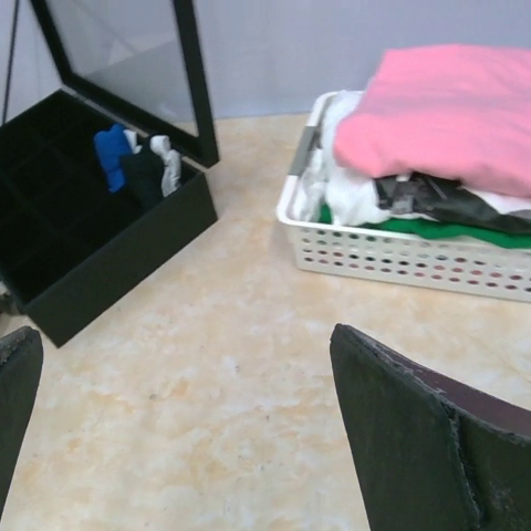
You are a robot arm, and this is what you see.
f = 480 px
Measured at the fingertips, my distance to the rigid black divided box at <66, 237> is 43.0 centimeters.
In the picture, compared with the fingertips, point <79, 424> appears lower.
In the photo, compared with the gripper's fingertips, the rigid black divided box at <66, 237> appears higher.
